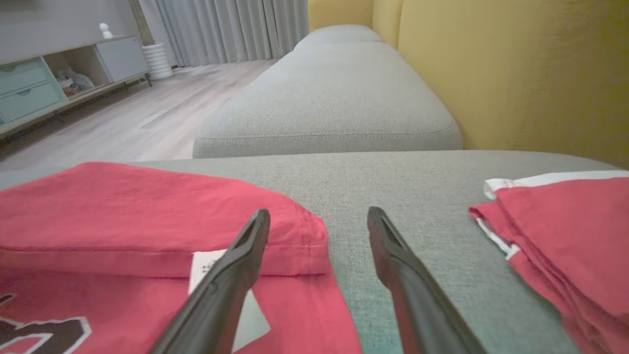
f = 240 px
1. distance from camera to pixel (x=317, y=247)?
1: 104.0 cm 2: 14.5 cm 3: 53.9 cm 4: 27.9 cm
2
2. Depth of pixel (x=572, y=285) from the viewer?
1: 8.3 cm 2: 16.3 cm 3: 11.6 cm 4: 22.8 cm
3
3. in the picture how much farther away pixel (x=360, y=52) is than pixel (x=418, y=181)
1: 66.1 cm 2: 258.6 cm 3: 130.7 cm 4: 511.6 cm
1
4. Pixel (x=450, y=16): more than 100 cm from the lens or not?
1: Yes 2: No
2
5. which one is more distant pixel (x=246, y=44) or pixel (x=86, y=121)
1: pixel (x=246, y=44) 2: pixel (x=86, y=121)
1
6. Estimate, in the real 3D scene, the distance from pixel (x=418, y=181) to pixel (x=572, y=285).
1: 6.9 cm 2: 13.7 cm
2
